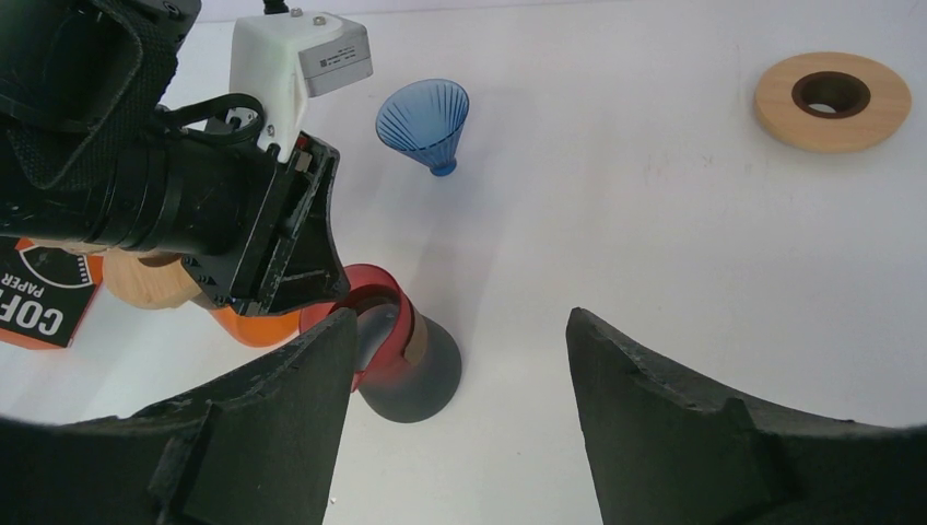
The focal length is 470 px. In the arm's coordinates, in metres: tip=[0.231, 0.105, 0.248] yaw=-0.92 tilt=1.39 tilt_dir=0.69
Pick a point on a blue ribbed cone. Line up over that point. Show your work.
Blue ribbed cone: at (423, 114)
Going straight down, the gripper lands at: (535, 434)
Gap right in the image ≈ -0.088 m
Gap up in the image ≈ 0.312 m
Image right, in the arm's axes = (cos(yaw), sin(yaw)) = (cos(-0.92), sin(-0.92)) = (0.606, -0.796)
Image up, in the arm's axes = (-sin(yaw), cos(yaw)) = (0.796, 0.606)
Move = gap right · image right + gap up · image up = -0.088 · (0.606, -0.796) + 0.312 · (0.796, 0.606) = (0.195, 0.259) m
Goal = tip + move = (0.231, 0.105) + (0.195, 0.259) = (0.426, 0.364) m
Distance to move = √(0.195² + 0.259²) = 0.324 m
Lined up before the move (within 0.02 m)? 0.324 ≥ 0.02, so no
